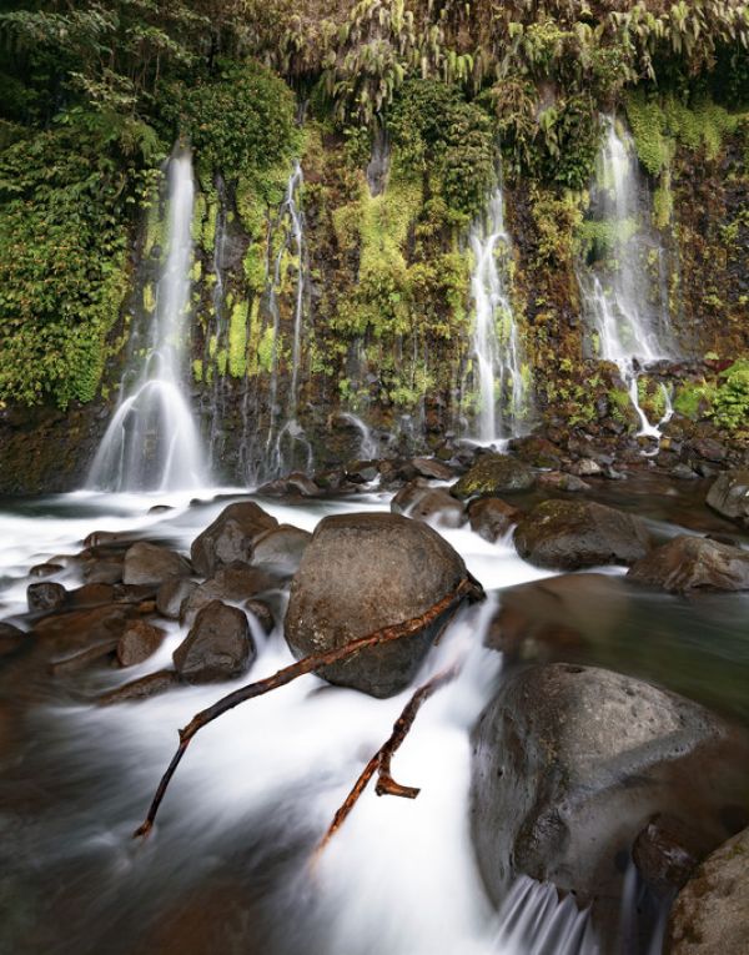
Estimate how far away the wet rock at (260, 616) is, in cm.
412.3
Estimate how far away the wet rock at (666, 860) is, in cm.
173.1
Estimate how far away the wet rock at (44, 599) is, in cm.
449.2
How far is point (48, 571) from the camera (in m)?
5.145
